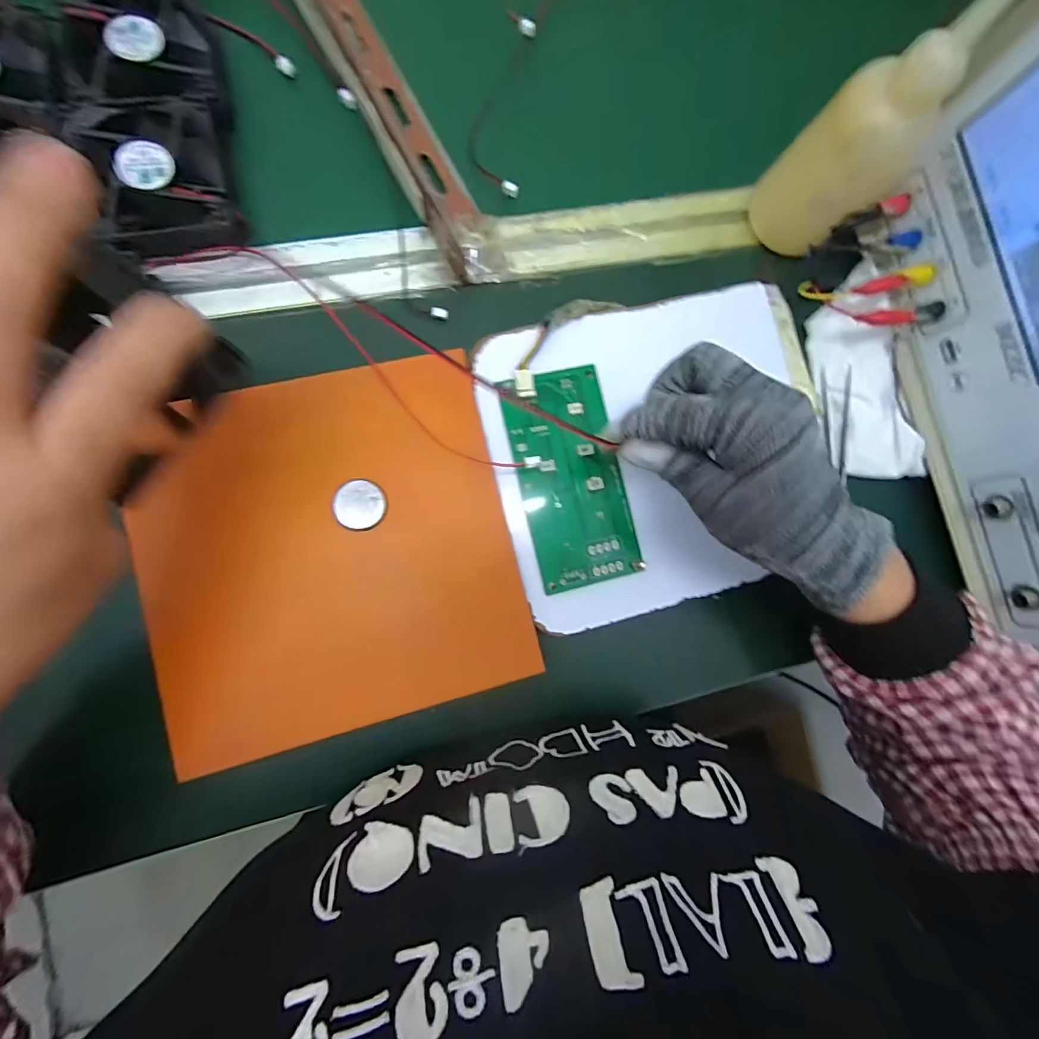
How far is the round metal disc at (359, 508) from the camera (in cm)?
26.7
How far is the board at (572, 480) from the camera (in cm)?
28.8
